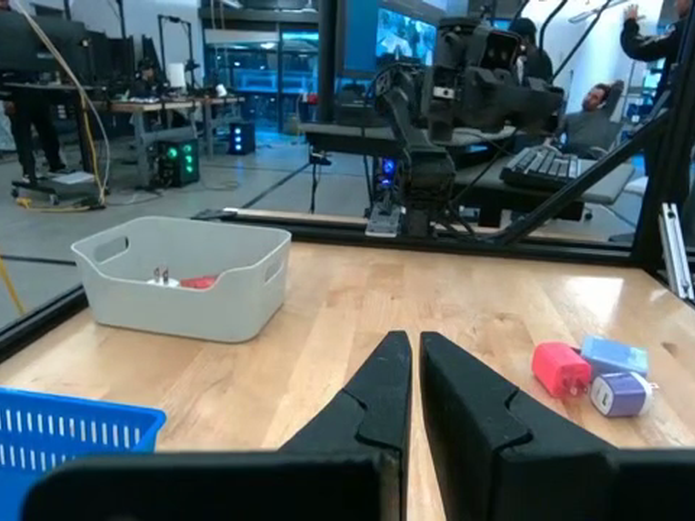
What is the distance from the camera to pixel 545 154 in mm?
1118

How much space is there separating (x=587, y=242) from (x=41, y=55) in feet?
12.332

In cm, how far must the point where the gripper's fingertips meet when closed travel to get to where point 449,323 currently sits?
46.2

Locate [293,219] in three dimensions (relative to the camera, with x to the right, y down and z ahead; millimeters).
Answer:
(-97, -75, 858)

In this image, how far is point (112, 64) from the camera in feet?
11.366

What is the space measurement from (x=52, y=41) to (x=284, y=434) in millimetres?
3800

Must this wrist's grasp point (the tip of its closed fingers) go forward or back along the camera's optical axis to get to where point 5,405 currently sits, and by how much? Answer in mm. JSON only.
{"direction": "forward", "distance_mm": 206}

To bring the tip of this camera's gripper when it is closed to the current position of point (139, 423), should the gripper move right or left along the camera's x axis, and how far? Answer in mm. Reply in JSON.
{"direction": "left", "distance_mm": 148}

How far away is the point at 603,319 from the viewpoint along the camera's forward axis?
57.5 centimetres

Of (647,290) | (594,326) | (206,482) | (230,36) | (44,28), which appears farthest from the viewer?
(230,36)

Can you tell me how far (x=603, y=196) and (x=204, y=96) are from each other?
367.7 cm

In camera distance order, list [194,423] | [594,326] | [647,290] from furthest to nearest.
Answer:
[647,290]
[594,326]
[194,423]

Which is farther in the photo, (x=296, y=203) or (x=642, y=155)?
(x=296, y=203)

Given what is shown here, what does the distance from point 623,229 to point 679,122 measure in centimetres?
32.7

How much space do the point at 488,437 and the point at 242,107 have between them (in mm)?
4839

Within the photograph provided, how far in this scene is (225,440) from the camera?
36.2 cm

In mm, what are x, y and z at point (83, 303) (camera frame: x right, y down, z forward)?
(-306, 50, 554)

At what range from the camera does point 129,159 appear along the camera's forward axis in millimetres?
4020

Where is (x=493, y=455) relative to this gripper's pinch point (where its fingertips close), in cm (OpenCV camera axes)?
(0.4, 0.5, -5.0)

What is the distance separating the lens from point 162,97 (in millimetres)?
3531

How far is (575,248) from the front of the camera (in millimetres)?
788

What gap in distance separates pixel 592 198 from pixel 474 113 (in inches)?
19.68

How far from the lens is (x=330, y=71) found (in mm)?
1077

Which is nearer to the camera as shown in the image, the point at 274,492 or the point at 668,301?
the point at 274,492

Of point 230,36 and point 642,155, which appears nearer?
point 642,155

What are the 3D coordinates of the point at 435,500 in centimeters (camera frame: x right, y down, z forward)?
(5.9, 16.1, 31.0)

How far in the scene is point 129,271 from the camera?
574mm
